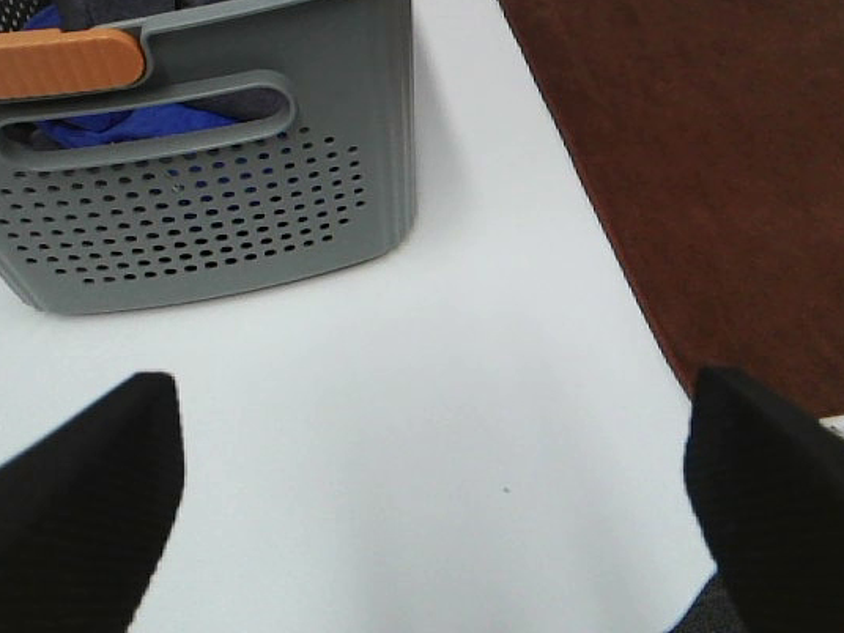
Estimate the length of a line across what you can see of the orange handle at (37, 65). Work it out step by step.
Actual span ≈ 2.4 cm
Edges: (35, 30), (39, 94)
Span in the image = √((39 − 35)² + (94 − 30)²) = 64 px
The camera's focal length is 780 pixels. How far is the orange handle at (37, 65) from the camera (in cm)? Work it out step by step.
Distance from the camera = focal length × actual span ÷ span in the image = 780 × 2.4 ÷ 64 = 29.2 cm
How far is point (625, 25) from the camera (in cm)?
59.7
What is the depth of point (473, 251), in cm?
45.8
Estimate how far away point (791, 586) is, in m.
0.092
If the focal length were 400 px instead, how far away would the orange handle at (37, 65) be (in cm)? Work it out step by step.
Distance from the camera = focal length × actual span ÷ span in the image = 400 × 2.4 ÷ 64 = 15.0 cm
